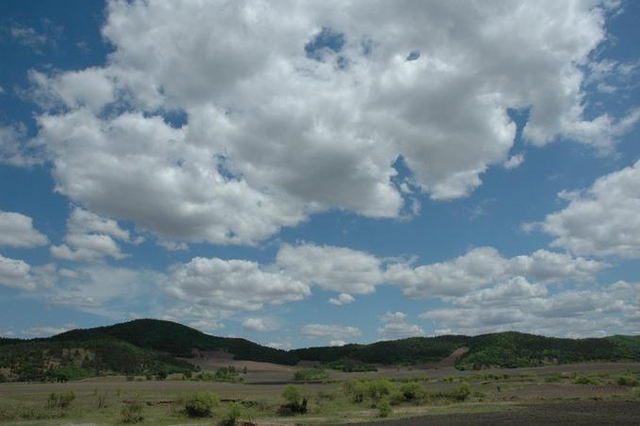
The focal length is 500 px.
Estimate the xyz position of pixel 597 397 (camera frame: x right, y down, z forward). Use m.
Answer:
(29.13, 19.35, 52.81)

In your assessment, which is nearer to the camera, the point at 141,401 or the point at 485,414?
the point at 485,414

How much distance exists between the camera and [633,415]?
36000mm

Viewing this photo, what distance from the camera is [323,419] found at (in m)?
39.9

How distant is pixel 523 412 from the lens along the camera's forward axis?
4109 centimetres

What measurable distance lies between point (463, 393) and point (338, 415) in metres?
20.0

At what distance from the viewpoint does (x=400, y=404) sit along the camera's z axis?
52.6 meters

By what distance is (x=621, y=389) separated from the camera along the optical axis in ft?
201

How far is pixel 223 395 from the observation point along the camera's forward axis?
71.2 metres

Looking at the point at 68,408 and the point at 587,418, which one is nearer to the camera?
the point at 587,418

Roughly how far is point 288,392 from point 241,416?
23.3 feet

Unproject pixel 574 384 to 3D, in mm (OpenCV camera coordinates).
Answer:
(36177, 24431, 71438)

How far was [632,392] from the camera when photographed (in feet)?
184

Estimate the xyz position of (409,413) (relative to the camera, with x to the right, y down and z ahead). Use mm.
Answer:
(7863, 17640, 44281)

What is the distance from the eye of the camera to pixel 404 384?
57.7 meters

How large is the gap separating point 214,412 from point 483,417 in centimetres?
2295

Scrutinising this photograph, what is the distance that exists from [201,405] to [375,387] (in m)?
22.9

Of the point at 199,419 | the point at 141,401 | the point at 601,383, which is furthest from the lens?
the point at 601,383

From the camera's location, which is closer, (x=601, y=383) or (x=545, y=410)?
(x=545, y=410)

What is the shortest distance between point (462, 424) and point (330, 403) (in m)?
21.7

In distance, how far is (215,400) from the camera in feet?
150

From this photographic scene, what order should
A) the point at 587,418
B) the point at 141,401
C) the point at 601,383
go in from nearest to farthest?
the point at 587,418 → the point at 141,401 → the point at 601,383

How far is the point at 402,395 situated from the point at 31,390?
5914 cm
